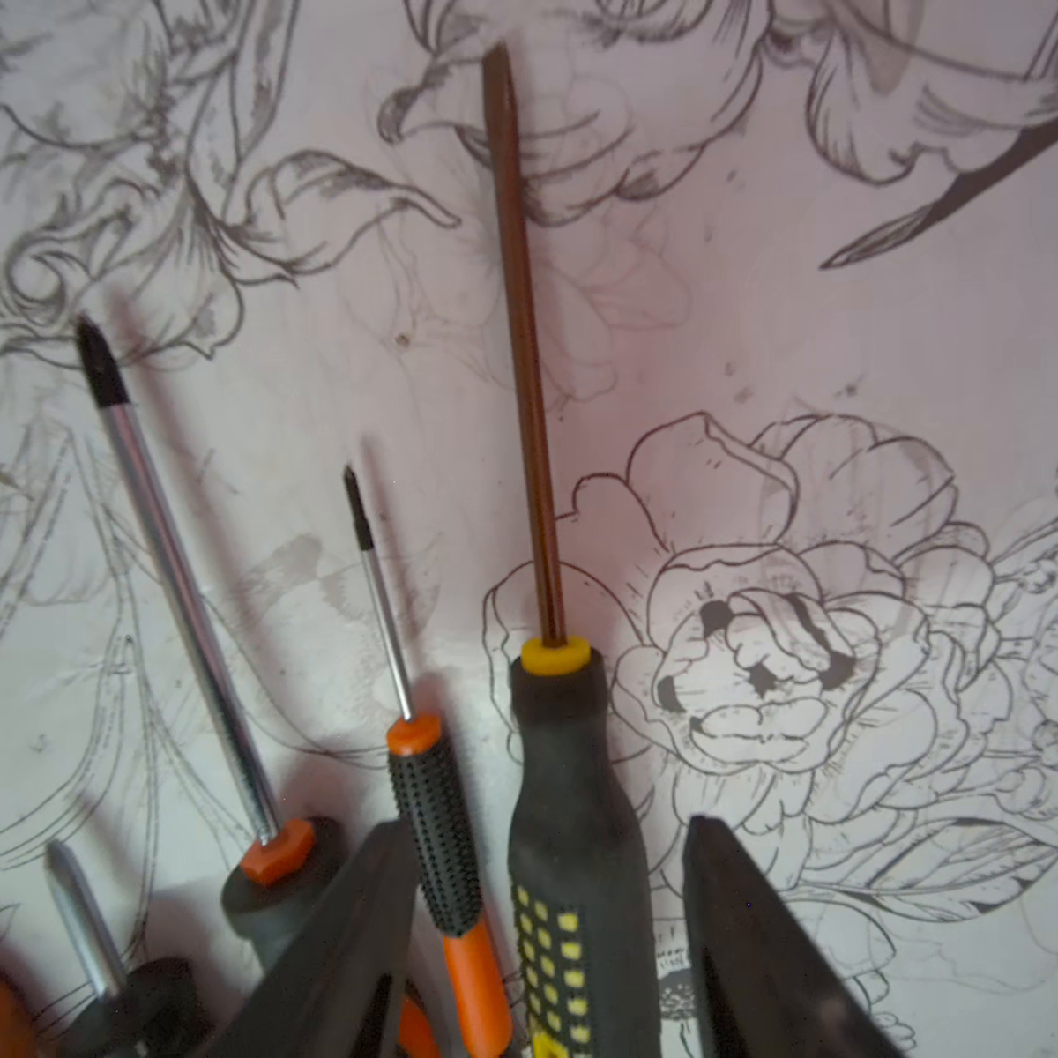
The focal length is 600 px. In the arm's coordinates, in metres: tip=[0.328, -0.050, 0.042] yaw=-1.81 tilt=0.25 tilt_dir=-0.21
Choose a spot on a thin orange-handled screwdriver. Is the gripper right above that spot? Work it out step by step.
Thin orange-handled screwdriver: pixel (441, 824)
Spot straight below the gripper: (553, 792)
Error right in the image: about -0.023 m
Error up in the image: about -0.015 m
Image right, in the arm's axes = (cos(yaw), sin(yaw)) = (cos(-1.81), sin(-1.81)) = (-0.237, -0.972)
Image up, in the arm's axes = (-sin(yaw), cos(yaw)) = (0.972, -0.237)
Move = error right * image right + error up * image up = -0.023 * (-0.237, -0.972) + (-0.015) * (0.972, -0.237) = (-0.009, 0.026) m
New position = tip + move = (0.328, -0.050) + (-0.009, 0.026) = (0.319, -0.024) m
Length of the move = sqrt((-0.009)^2 + 0.026^2) = 0.028 m
Lined up (within 0.02 m)? 0.028 >= 0.02, so no
